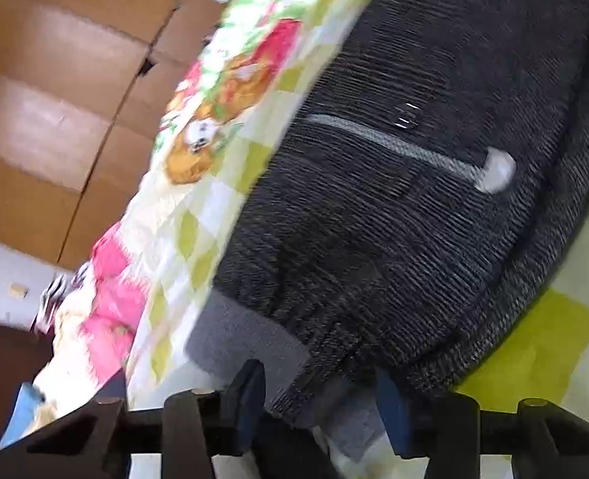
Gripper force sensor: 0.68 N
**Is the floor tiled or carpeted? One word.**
Tiled

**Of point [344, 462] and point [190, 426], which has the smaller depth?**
point [190, 426]

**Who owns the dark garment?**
I can't tell from the photo who owns it.

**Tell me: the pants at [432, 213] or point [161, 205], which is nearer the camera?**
pants at [432, 213]

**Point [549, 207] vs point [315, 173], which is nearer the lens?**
point [549, 207]

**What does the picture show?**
A gripper is near a dark, folded garment with grey cuffs, lying on a colourful patterned cloth above a brown tiled floor.

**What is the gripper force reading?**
The gripper force reading is 0.68 N.

